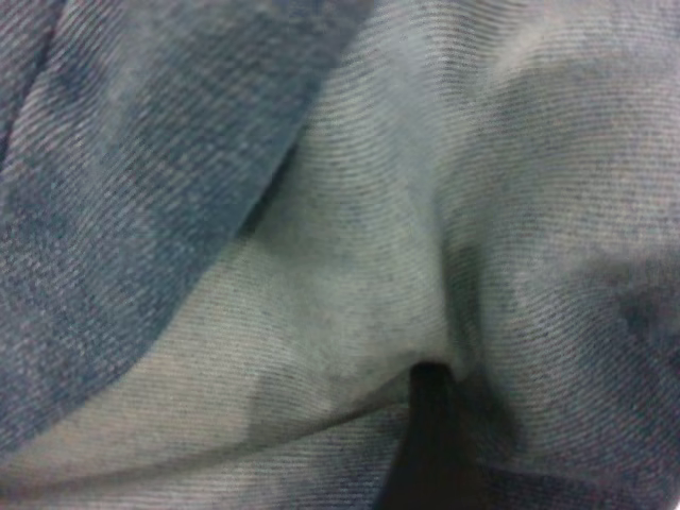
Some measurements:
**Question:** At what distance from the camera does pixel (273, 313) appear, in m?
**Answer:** 0.118 m

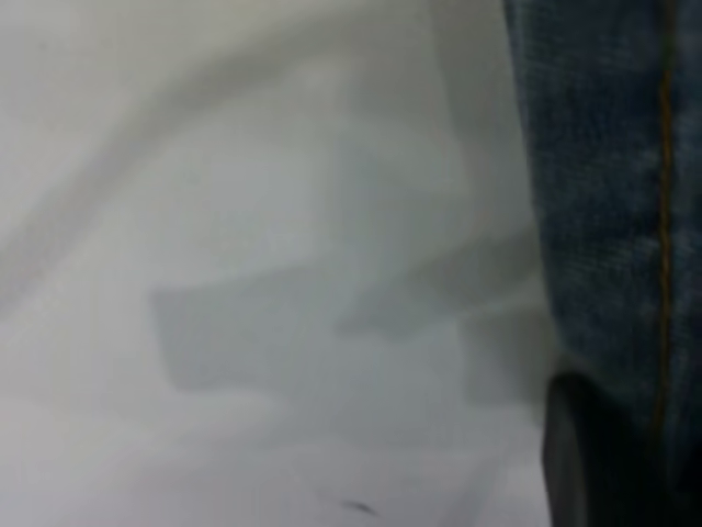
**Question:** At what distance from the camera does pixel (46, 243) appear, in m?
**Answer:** 0.134 m

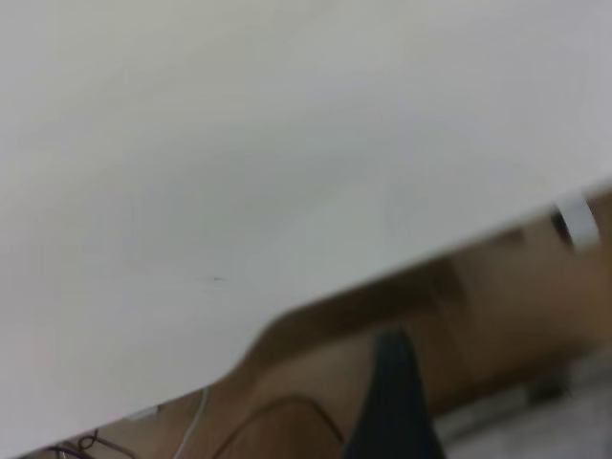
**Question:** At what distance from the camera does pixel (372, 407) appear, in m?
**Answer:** 0.101 m

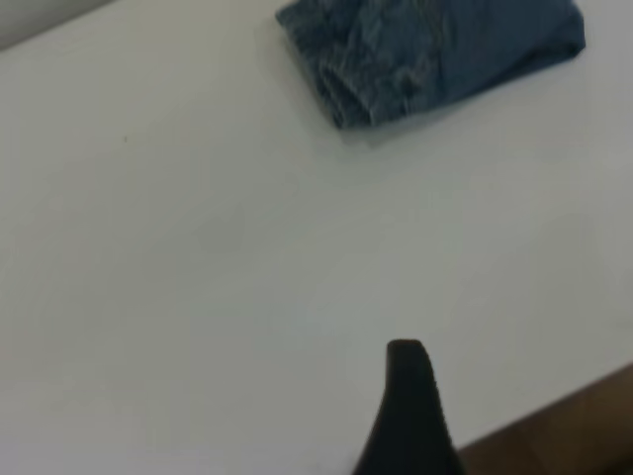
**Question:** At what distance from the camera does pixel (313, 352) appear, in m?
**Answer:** 0.489 m

